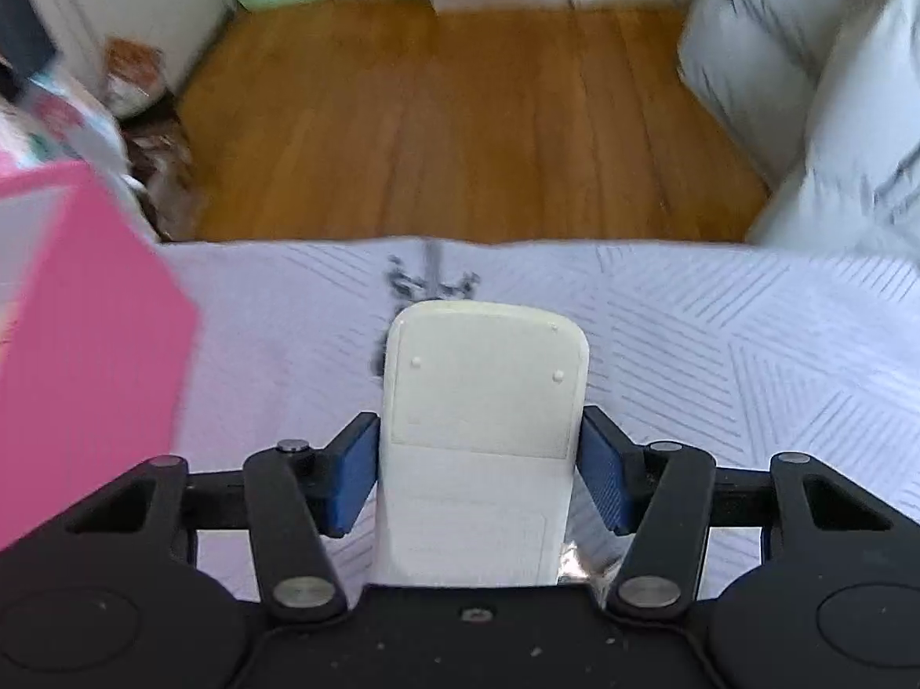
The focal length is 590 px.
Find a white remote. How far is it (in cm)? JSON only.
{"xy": [485, 386], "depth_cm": 12.4}
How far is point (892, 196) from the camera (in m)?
0.55
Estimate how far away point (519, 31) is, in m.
1.64
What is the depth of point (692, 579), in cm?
5.8
